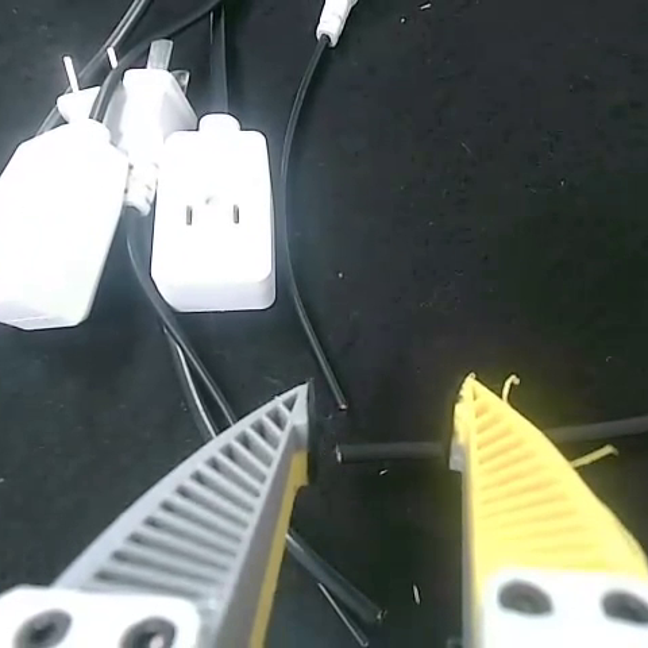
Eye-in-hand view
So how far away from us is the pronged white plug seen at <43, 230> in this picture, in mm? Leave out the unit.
153
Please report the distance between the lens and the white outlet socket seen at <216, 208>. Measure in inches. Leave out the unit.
6.5
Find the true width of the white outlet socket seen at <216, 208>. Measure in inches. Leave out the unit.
1.2
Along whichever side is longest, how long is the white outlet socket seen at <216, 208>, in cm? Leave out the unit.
5.8
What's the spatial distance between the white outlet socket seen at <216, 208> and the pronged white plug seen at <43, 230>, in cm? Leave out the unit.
4.2
